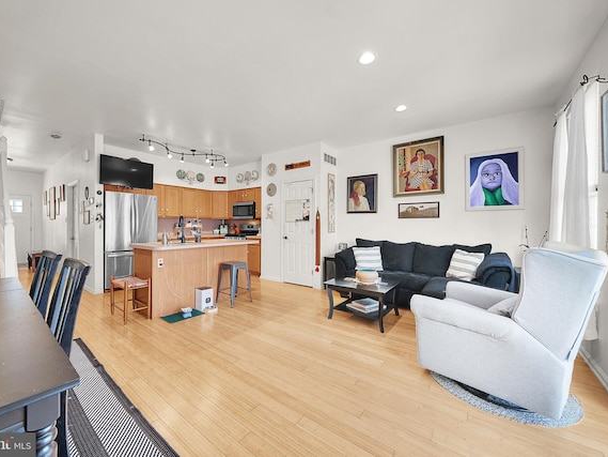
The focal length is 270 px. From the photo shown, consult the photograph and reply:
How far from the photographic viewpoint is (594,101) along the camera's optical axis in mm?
2119

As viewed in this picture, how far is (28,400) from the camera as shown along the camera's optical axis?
0.58m

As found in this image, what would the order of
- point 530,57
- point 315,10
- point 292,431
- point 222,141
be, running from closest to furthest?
1. point 292,431
2. point 315,10
3. point 530,57
4. point 222,141

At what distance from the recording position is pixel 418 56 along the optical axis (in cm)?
238

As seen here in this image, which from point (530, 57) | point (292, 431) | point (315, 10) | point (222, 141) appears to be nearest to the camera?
point (292, 431)

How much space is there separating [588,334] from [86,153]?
22.2 ft

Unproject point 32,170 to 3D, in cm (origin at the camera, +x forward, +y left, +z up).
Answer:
(718, 733, 156)

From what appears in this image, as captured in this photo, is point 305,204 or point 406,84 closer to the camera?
point 406,84

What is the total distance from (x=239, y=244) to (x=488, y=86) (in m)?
3.85

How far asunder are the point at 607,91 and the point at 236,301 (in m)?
4.38

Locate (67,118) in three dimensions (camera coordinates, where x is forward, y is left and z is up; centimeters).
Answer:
(366, 325, 151)

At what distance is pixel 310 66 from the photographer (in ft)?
8.31

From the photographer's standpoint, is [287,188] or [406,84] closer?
[406,84]

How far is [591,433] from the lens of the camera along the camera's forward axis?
5.00 ft

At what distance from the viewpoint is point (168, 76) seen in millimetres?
2662

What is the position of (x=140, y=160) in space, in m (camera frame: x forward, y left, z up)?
(5.36, 3.30, 1.38)

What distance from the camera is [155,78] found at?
2.70m

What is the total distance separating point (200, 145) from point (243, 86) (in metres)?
2.44

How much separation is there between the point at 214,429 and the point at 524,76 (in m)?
4.06

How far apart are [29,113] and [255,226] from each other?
164 inches

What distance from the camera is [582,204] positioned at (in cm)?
211

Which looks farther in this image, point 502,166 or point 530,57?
point 502,166

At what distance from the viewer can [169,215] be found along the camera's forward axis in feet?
19.1
